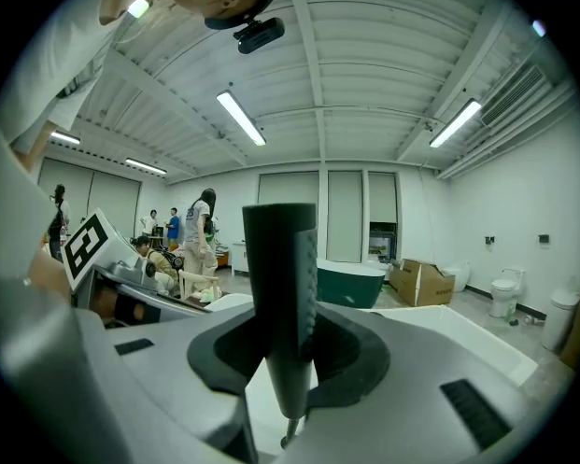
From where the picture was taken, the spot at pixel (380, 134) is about 6.7 feet away.
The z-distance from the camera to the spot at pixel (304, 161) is 9.7 feet.
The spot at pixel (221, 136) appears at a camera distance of 6.2 feet.
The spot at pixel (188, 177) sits 12.6 feet from the camera.
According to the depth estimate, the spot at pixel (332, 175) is 10.3 feet from the camera.
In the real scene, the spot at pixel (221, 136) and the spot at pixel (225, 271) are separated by 9.6 feet, point to point.
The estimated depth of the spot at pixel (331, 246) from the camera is 10.2 feet.
